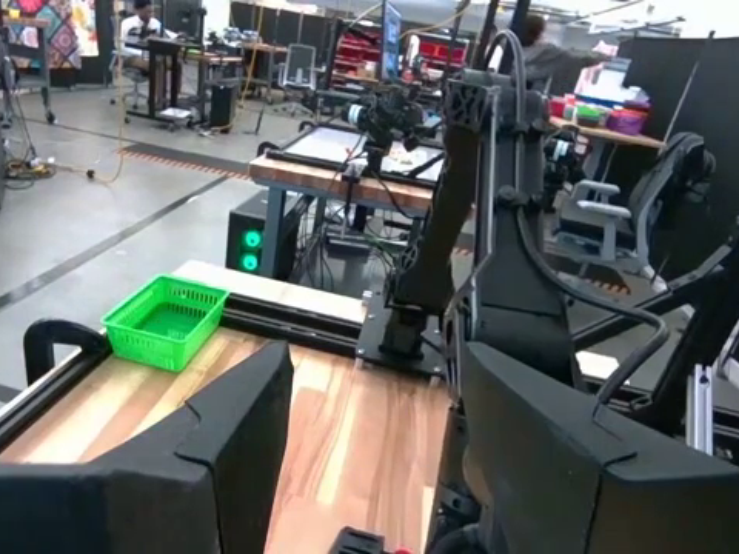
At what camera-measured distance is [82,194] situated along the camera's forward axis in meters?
3.538

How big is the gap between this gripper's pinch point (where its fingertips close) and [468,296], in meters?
0.224

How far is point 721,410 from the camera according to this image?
28.46 inches

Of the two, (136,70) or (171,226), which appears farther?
(136,70)

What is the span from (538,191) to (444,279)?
0.276 metres

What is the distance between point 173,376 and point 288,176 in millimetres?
1226

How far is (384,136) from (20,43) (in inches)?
205.60

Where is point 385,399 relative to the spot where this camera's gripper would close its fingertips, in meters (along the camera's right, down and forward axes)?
(0.017, 0.139, 0.539)

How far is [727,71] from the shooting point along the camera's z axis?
351.2cm

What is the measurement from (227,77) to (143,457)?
6.359m

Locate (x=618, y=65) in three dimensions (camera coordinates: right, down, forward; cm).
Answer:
(207.0, -176.7, 428.7)

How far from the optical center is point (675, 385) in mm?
671

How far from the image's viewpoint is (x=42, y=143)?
4.520m

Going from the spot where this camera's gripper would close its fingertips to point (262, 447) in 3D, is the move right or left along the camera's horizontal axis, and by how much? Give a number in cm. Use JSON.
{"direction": "left", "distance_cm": 2.0}

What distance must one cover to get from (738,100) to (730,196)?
0.650 meters

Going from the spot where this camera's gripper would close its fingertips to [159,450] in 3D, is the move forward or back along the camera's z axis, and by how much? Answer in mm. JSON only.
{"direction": "back", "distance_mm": 50}

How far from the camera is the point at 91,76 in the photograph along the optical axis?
5.903 meters

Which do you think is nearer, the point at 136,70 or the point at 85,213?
the point at 85,213

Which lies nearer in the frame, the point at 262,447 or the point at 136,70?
the point at 262,447

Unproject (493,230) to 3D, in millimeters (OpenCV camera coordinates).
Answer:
(84, -32, 345)

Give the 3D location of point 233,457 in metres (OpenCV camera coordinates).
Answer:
(-0.017, 0.023, 0.061)

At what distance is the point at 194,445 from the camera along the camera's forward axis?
0.061 m

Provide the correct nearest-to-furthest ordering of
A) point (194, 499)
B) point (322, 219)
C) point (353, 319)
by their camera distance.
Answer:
1. point (194, 499)
2. point (353, 319)
3. point (322, 219)

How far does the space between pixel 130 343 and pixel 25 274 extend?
2.334m

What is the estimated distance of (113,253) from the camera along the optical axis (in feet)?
9.203

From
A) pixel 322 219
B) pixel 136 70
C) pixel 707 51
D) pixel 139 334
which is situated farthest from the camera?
pixel 136 70

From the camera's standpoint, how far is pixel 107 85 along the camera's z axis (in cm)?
603.3
